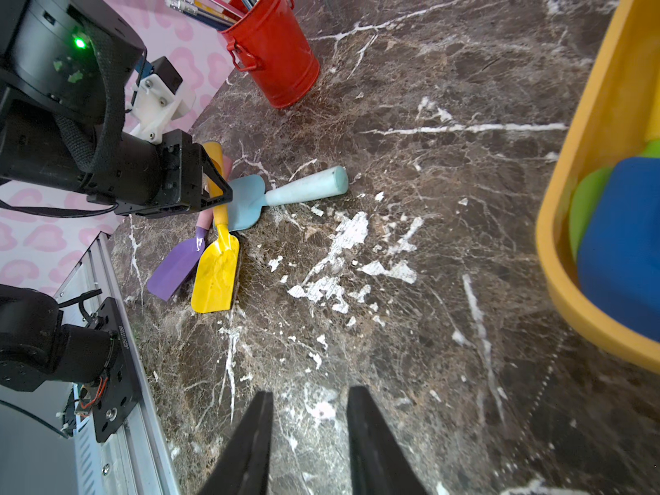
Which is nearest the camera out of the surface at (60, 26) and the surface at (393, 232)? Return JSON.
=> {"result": "surface at (60, 26)"}
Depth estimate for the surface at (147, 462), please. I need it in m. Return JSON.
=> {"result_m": 0.267}
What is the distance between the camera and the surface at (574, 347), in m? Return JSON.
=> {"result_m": 0.171}
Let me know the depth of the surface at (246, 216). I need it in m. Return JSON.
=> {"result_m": 0.338}
